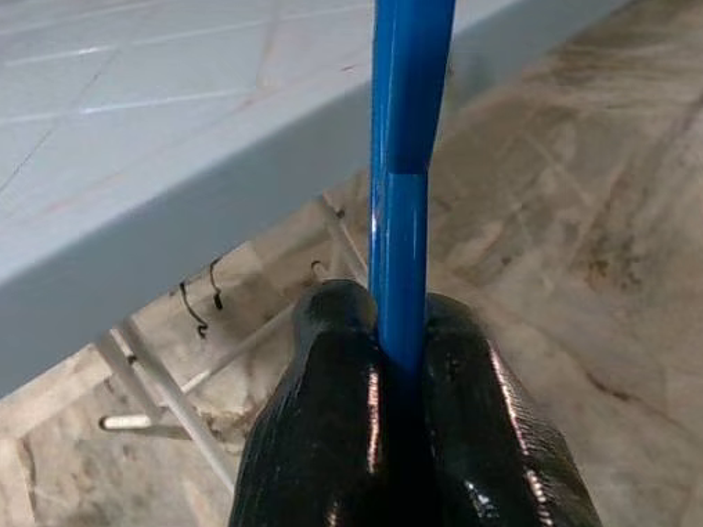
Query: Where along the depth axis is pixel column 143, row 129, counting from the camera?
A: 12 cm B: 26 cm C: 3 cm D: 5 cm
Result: B
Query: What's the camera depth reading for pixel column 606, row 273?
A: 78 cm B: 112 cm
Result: B
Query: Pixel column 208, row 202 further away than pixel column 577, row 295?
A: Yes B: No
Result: B
